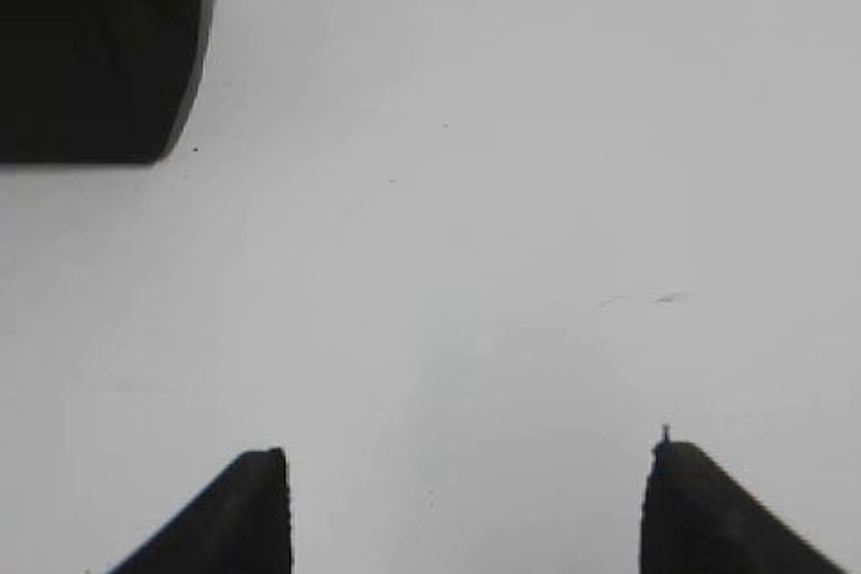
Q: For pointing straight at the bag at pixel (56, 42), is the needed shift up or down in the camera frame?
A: Move up in the image.
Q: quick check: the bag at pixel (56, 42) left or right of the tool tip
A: Left, I think.
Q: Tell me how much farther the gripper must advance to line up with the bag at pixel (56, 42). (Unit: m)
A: It's 0.287 m.
